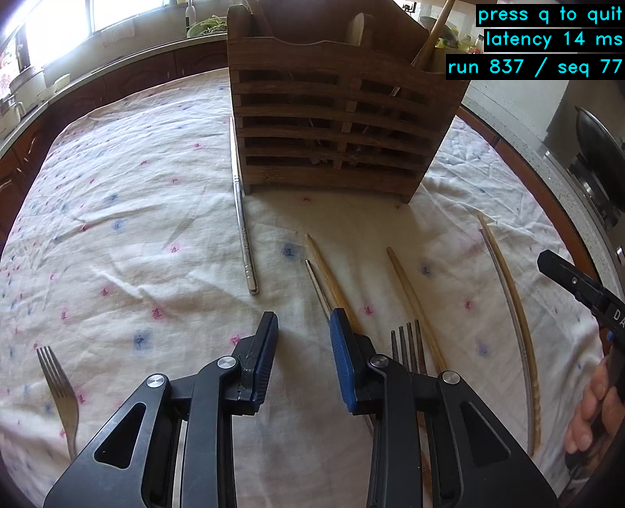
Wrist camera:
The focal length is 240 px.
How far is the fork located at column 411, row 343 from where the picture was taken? 12.6 centimetres.
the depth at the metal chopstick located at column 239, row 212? 16.4 centimetres.
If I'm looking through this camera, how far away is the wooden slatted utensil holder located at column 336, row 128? 13.6 centimetres.
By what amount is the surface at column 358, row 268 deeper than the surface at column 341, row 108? 2.8 centimetres.
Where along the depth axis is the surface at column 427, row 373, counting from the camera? 11.7 centimetres.
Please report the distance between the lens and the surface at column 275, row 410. 10.3 centimetres.
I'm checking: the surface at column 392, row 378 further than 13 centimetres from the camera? Nope.
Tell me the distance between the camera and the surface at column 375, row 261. 15.6 centimetres.
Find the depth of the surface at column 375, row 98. 11.7 centimetres.
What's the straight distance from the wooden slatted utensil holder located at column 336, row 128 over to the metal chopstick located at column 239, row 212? 8.6 centimetres.
